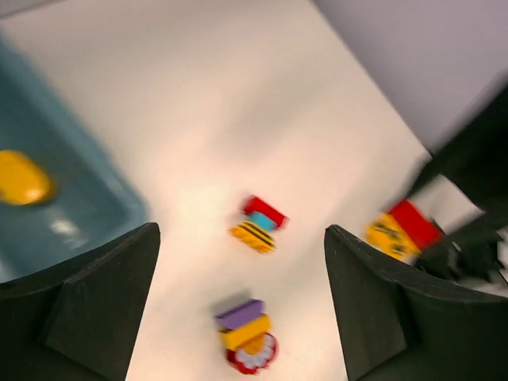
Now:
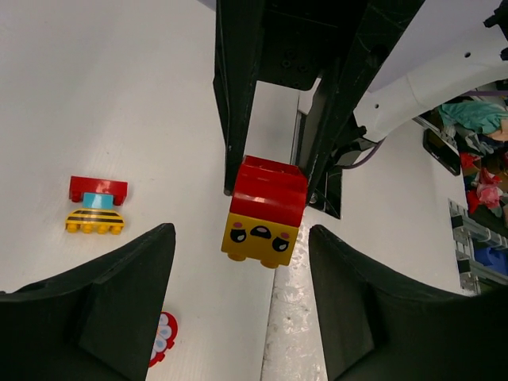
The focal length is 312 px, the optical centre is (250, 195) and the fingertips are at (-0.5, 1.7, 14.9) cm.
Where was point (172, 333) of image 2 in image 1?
[272, 355]
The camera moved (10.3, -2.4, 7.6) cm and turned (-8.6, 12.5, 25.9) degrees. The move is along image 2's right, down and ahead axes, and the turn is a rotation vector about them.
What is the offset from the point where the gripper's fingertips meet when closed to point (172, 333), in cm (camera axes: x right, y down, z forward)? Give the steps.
Same point in image 1: (272, 355)
Lens distortion: small
Corrected for the turn = (272, 355) rotated by (8.6, -12.5, -25.9) degrees = (260, 290)
Parallax in x = 260 - 172 = 88 px
Pixels from centre = 260 - 250 = 10 px
Depth = (focal length × move right - pixels from centre × move ahead) / parallax = (312 × 10.3 - 10 × 7.6) / 88 = (3213.6 - 76) / 88 = 3137.6 / 88 = 35.7 cm
Right of the camera ≈ -9.0 cm
Down from the camera ≈ 16.0 cm
From the fingertips = (right, down, depth) - fingertips = (-9.0, 16.0, 35.7) - (-0.5, 1.7, 14.9) = (-8.5, 14.3, 20.8) cm
Would closing now pinch that exact spot? no
